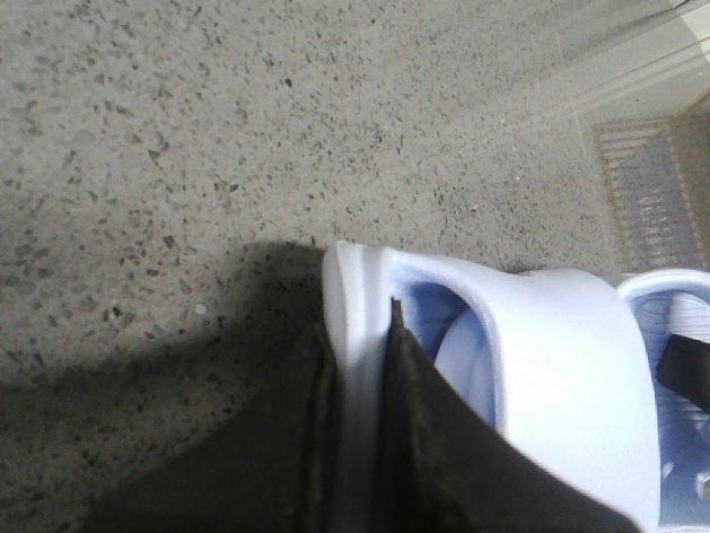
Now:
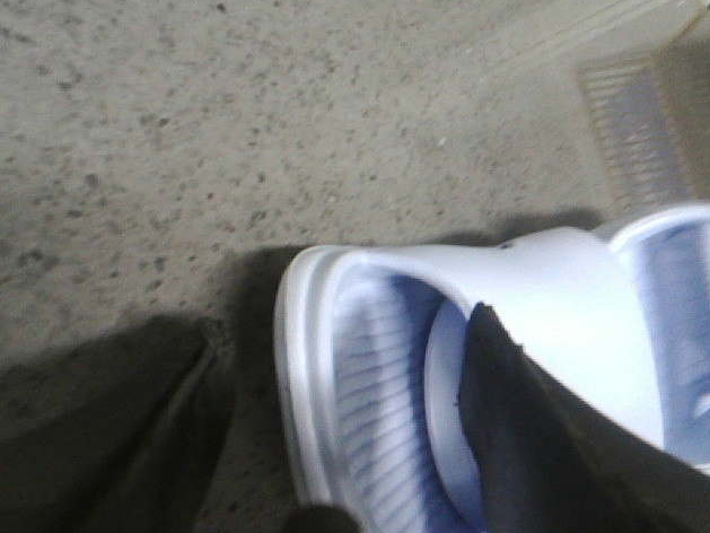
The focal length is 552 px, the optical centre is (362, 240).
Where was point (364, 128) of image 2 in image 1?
[405, 194]
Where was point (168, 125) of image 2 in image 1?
[237, 191]
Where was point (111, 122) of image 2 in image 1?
[190, 188]
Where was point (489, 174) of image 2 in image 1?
[515, 240]
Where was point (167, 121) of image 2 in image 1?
[236, 187]
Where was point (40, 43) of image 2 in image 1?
[135, 115]
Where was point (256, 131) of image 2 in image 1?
[311, 197]
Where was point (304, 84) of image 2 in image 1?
[355, 152]
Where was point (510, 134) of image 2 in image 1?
[537, 202]
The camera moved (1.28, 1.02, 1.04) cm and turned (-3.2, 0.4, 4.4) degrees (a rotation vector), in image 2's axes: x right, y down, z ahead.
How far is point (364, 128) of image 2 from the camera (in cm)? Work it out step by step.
Match in image 1: (405, 194)
Lens distortion: small
Corrected for the turn = (405, 194) rotated by (3.2, -0.4, -4.4) degrees = (397, 160)
Parallax in x = 397 - 364 = 33 px
Pixels from centre = 397 - 362 = 35 px
Depth = (focal length · move right - pixels from centre · move ahead) / parallax = (552 · 1.28 - 35 · 1.04) / 33 = (706.56 - 36.4) / 33 = 670.16 / 33 = 20.3 cm
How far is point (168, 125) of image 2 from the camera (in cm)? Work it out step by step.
Match in image 1: (237, 191)
Lens distortion: small
Corrected for the turn = (237, 191) rotated by (3.2, -0.4, -4.4) degrees = (228, 170)
Parallax in x = 228 - 168 = 60 px
Pixels from centre = 228 - 362 = -134 px
Depth = (focal length · move right - pixels from centre · move ahead) / parallax = (552 · 1.28 - (-134) · 1.04) / 60 = (706.56 - (-139.36)) / 60 = 845.92 / 60 = 14.1 cm
